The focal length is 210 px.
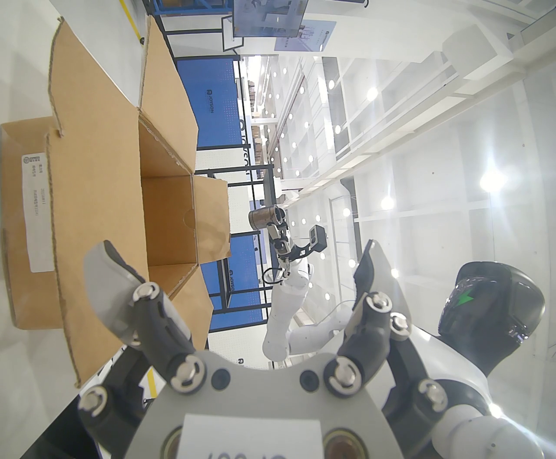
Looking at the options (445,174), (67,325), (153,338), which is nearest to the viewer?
(153,338)

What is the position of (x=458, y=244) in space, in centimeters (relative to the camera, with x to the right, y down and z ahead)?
(330.3, 19.3, 340.8)

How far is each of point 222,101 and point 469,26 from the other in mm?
3568

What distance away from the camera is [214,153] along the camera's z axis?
3.188 meters

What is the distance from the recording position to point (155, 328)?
0.235 feet

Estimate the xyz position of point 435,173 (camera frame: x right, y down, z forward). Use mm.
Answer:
(3090, -1091, 3644)

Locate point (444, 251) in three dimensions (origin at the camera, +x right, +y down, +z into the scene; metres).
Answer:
(3.206, 0.320, 3.597)

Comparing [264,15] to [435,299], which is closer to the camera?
[264,15]

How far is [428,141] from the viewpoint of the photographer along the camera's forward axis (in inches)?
147.07

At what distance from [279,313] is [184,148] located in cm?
53.6

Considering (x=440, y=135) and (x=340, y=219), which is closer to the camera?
(x=440, y=135)

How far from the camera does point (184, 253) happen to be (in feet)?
1.711

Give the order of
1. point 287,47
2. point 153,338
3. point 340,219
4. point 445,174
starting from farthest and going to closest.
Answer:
point 340,219 → point 445,174 → point 287,47 → point 153,338

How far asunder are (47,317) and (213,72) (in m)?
3.909

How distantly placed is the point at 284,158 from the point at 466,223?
15.710 feet

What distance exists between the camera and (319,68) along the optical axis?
176.38 inches

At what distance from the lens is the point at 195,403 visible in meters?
0.054

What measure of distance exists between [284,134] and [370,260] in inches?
275.86

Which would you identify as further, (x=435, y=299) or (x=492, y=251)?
(x=435, y=299)

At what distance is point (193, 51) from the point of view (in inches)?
118.39

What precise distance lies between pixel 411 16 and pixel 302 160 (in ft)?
13.211

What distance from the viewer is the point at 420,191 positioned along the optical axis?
3.888 meters

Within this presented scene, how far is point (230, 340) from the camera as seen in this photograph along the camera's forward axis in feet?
10.848
